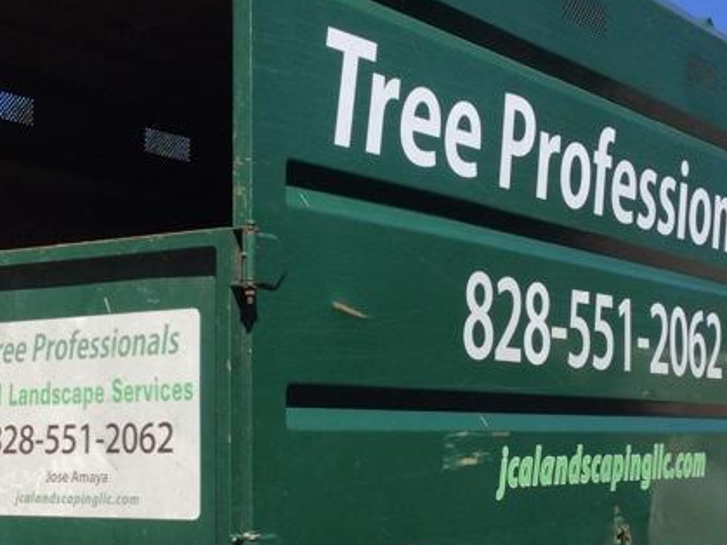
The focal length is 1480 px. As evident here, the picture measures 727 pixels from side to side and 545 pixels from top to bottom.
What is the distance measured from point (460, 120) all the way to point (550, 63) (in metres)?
0.60

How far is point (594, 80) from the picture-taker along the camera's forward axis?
468 cm

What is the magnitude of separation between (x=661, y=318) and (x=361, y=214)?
175 centimetres

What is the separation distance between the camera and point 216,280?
3.15 meters

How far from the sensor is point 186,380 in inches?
126

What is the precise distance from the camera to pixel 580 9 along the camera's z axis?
4.60m

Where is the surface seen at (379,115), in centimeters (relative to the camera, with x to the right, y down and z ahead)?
(4, -38, 363)

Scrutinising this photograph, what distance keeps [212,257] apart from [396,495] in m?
0.79

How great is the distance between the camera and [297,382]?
3241 millimetres

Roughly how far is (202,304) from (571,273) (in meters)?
1.55

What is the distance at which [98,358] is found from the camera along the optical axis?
11.0 feet

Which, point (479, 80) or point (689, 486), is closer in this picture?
point (479, 80)

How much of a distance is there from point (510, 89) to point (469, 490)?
3.73 feet

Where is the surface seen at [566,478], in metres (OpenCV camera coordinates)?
(0.59, 0.59, 4.27)

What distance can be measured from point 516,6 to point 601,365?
1.11 m

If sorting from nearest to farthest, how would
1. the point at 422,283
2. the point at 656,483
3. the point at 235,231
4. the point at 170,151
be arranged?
the point at 235,231, the point at 422,283, the point at 656,483, the point at 170,151

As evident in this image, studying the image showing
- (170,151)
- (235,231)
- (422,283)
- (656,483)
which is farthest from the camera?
(170,151)

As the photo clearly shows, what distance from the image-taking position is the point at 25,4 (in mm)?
5388

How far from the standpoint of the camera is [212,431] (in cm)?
313

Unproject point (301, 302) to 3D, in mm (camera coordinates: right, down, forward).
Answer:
(-138, 68, 3262)

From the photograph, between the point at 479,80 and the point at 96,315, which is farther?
the point at 479,80

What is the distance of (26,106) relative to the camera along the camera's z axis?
19.4 feet

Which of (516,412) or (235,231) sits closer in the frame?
(235,231)
